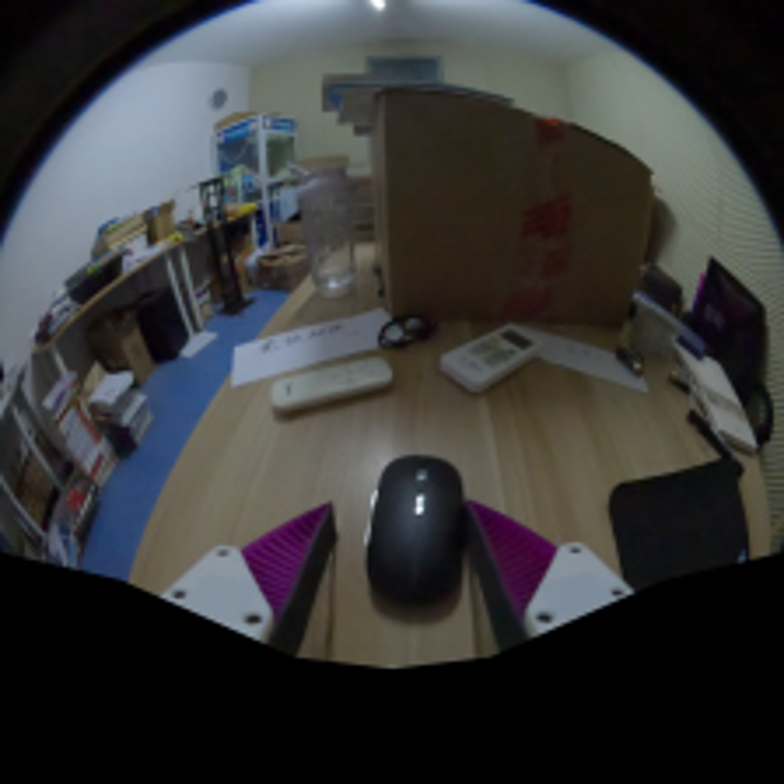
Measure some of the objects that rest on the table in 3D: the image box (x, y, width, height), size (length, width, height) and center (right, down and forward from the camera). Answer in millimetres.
black computer mouse: [368, 455, 98, 151]; [82, 52, 45]; [14, 84, 163] mm

